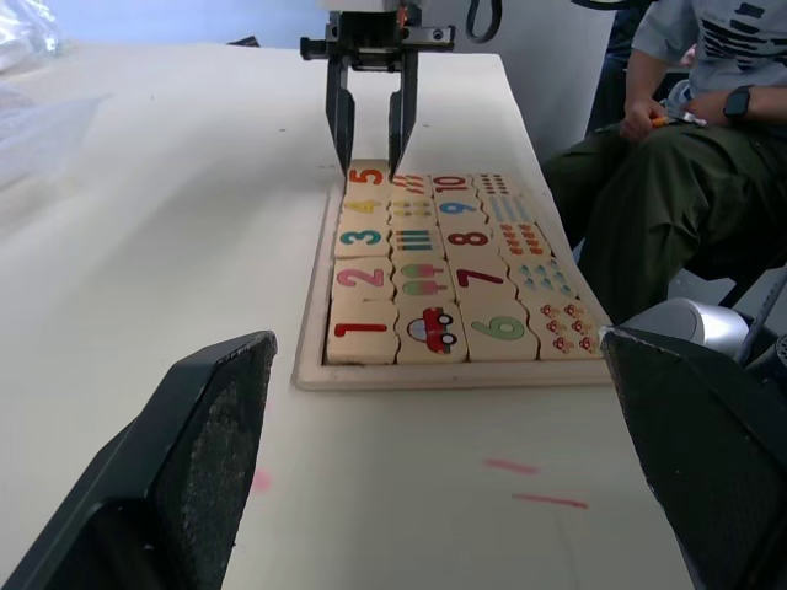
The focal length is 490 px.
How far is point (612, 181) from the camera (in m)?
0.955
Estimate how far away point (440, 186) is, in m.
0.313
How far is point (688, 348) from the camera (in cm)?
8.0
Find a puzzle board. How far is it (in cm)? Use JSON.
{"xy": [440, 289], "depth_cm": 22.2}
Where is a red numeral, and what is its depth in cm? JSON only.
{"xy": [462, 275], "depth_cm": 23.0}
